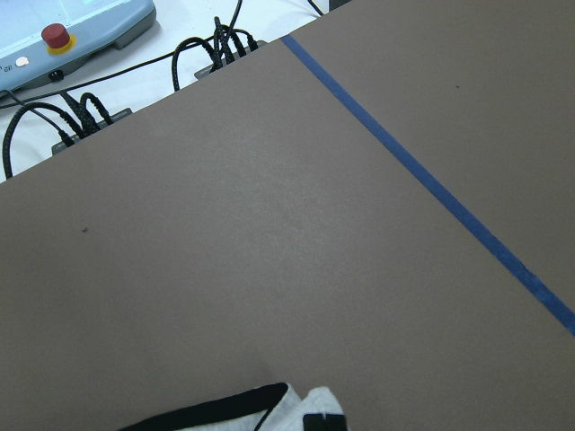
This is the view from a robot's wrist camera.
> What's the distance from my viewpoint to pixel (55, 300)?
0.267 m
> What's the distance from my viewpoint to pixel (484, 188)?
0.279 m
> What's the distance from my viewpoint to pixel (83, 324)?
0.257 m
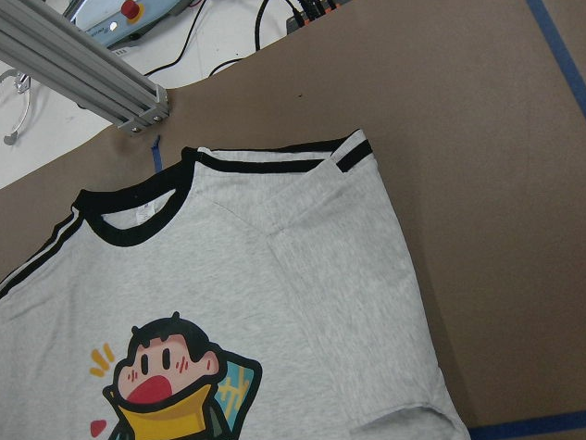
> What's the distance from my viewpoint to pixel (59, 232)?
0.532 m
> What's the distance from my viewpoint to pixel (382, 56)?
0.403 m
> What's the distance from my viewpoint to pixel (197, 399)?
0.393 m
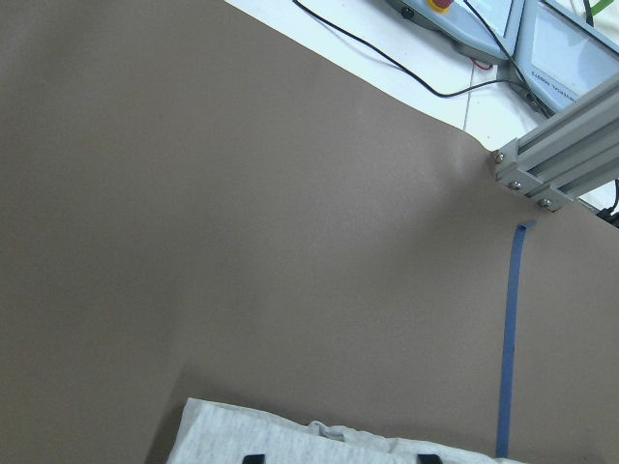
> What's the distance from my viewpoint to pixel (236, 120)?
0.298 m
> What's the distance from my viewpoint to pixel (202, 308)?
0.245 m
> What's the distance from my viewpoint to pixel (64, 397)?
0.206 m
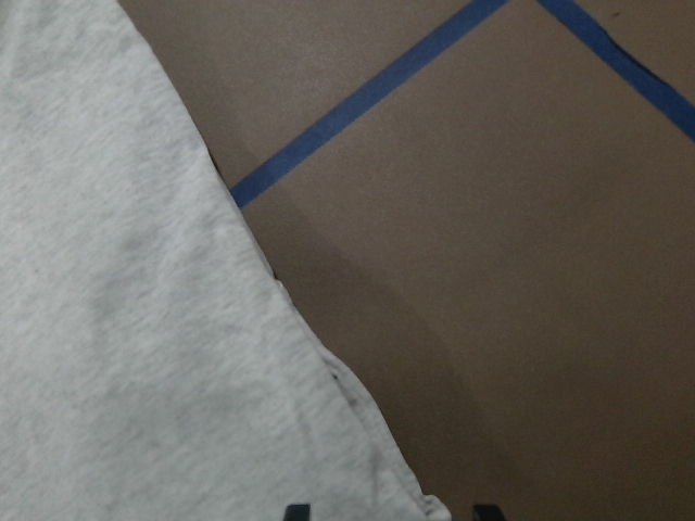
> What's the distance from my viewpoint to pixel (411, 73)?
0.203 m
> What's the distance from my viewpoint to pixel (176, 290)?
0.187 m
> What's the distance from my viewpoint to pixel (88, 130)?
0.209 m
